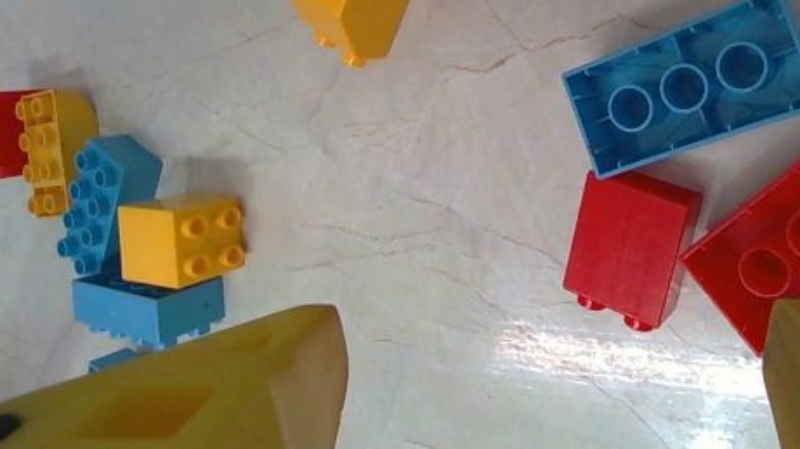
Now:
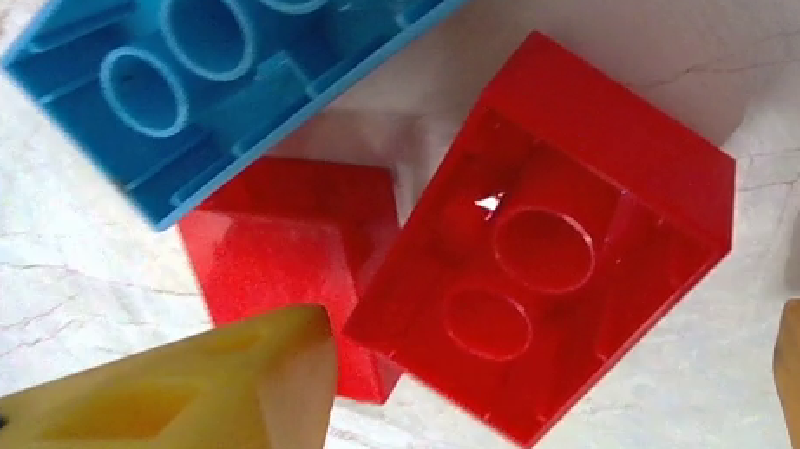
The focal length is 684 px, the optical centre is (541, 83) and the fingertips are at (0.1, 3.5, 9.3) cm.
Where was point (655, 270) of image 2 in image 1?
out of view
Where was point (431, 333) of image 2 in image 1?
[729, 271]
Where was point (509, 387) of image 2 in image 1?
[761, 313]
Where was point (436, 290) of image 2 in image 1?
[743, 246]
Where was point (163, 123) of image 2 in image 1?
[631, 125]
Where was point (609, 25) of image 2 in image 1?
out of view
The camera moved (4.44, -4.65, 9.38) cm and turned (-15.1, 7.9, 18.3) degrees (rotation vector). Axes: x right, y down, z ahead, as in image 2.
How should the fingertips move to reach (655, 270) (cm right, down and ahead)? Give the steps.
In image 1: out of view, so can't triangulate
Estimated depth ≈ 7.9 cm
Right of the camera = (x - centre x) * depth / focal length = (655 - 541) * 7.9 / 684 = 1.3 cm
Down from the camera = (y - centre y) * depth / focal length = (270 - 83) * 7.9 / 684 = 2.2 cm
Offset = (right, down, depth) - fingertips = (1.3, 2.2, 7.9) - (0.1, 3.5, 9.3) = (1.2, -1.3, -1.4) cm
Between the fingers? maybe
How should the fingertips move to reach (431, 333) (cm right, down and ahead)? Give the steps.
In image 1: (729, 271)
Lens distortion: small
Corrected for the turn = (729, 271) rotated by (15.1, -7.9, -18.3) degrees = (647, 37)
Shift in y = 37 - 333 = -296 px
Pixels from centre = 37 - 83 = -46 px
Depth = (focal length * move down - pixels from centre * move ahead) / shift = (684 * (-4.65) - (-46) * 9.38) / (-296) = (-3180.6 - (-431.48)) / (-296) = -2749.12 / (-296) = 9.3 cm
Right of the camera = (x - centre x) * depth / focal length = (431 - 541) * 9.3 / 684 = -1.5 cm
Down from the camera = (y - centre y) * depth / focal length = (333 - 83) * 9.3 / 684 = 3.4 cm
Offset = (right, down, depth) - fingertips = (-1.5, 3.4, 9.3) - (0.1, 3.5, 9.3) = (-1.6, -0.1, 0.0) cm
Between the fingers? yes
